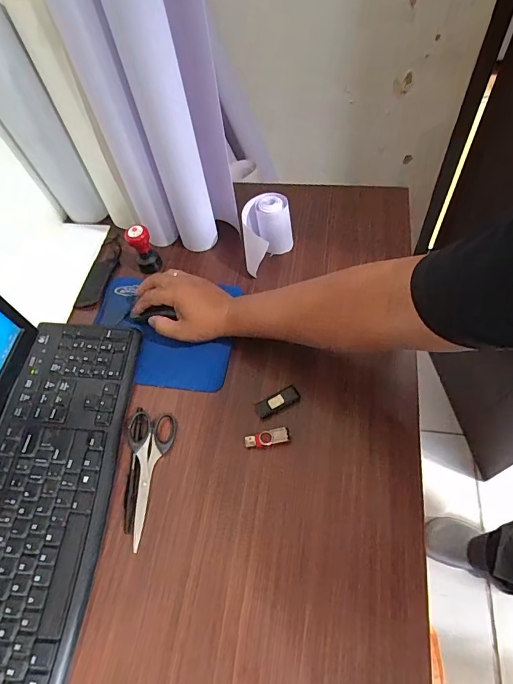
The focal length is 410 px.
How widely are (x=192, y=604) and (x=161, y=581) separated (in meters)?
0.040

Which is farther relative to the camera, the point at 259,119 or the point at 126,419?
the point at 259,119

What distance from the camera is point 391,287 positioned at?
1.311 ft

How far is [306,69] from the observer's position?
80.3 cm

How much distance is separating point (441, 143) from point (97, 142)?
77.6 centimetres

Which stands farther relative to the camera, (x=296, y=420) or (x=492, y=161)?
(x=492, y=161)

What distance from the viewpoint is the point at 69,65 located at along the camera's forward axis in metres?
0.488

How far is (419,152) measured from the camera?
0.967 metres

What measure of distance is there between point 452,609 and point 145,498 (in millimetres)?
930

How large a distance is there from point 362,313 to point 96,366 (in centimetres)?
35.3

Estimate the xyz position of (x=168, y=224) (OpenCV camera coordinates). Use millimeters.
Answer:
(-141, -189, 666)

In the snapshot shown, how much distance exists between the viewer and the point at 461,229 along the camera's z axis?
119.0cm

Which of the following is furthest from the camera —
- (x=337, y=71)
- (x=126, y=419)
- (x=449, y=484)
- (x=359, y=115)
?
(x=449, y=484)

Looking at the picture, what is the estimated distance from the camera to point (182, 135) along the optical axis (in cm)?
55.0

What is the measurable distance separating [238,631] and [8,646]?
22.2 cm

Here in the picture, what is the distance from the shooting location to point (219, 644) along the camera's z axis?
0.404 meters

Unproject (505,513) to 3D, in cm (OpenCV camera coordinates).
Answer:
(61.1, 41.9, 101.7)

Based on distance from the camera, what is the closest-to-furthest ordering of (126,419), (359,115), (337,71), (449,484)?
(126,419) < (337,71) < (359,115) < (449,484)

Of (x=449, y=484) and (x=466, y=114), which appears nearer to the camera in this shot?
(x=466, y=114)

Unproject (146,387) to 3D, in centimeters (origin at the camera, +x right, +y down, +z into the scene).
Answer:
(-14.7, 6.1, 55.4)

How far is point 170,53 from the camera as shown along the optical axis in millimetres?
458

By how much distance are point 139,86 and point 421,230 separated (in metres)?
0.915

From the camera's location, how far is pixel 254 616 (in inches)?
16.16
